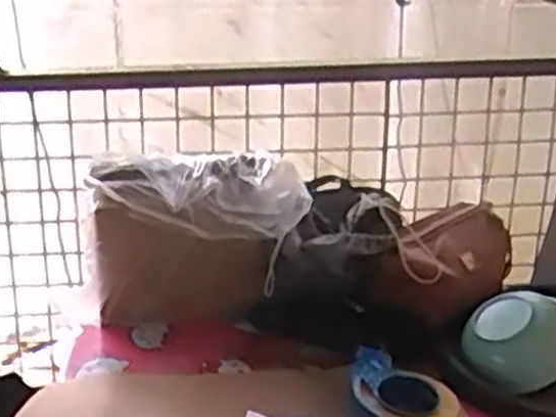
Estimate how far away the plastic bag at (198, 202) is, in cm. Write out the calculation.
Endpoints: (93, 196), (311, 196)
Actual size: about 31.7 cm
Size in pixels = 311 - 93 = 218 px
Focal length: about 810 px
Distance = focal length * actual size / size in pixels = 810 * 31.7 / 218 = 117.8 cm
